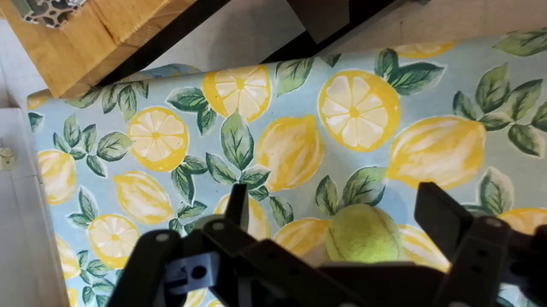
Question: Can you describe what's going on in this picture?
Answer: A black gripper is reaching over a light blue cloth printed with yellow lemons and green leaves, and a fuzzy yellow-green ball sits near its jaws. A wooden block or board is at the top left, and part of a pale, whitish object shows along the left edge.

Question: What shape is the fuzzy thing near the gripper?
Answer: It is round, like a sphere.

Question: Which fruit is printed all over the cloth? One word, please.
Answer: Lemons

Question: what is distance between the spot at column 182, row 242 and the ball at column 363, row 235
Answer in millimetres. Roughly is fine.
Answer: Roughly 181 millimetres.

Question: Which has the larger depth value, the spot at column 233, row 224 or the ball at column 363, row 235?
Answer: The ball at column 363, row 235.

Question: How far is the spot at column 315, row 226 from the spot at column 383, row 174, in millimetres? Roughly is fine.
Answer: Roughly 89 millimetres.

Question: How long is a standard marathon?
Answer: A marathon is about 42.2 kilometres long.

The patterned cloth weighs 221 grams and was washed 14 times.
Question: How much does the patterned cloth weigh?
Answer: 221 grams

